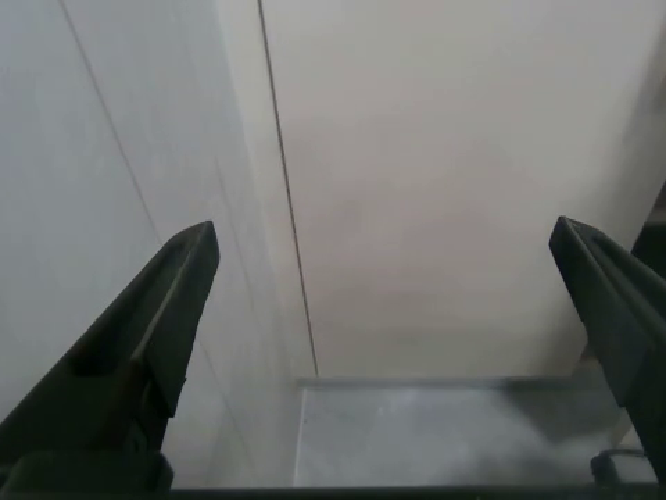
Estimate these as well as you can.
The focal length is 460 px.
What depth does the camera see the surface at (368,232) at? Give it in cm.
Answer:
Depth: 51.0 cm.
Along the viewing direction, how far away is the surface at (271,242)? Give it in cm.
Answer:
About 52.5 cm.
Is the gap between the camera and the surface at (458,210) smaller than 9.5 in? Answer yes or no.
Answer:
No
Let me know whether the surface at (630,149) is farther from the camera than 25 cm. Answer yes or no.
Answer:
Yes
